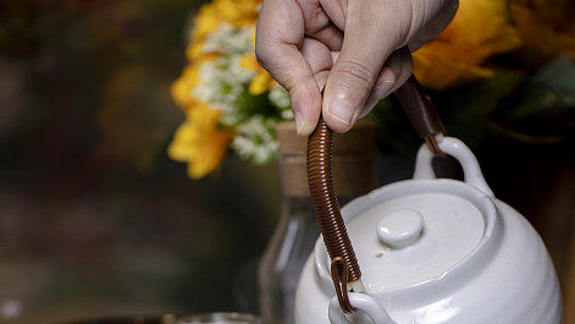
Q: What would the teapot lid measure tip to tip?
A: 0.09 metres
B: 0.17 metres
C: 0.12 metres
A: A
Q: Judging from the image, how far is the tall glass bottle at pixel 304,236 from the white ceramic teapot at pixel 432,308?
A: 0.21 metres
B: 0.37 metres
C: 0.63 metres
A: A
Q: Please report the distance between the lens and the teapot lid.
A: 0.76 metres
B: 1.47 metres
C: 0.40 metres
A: A
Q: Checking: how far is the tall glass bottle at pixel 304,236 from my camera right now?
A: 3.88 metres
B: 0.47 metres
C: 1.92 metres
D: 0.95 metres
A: D
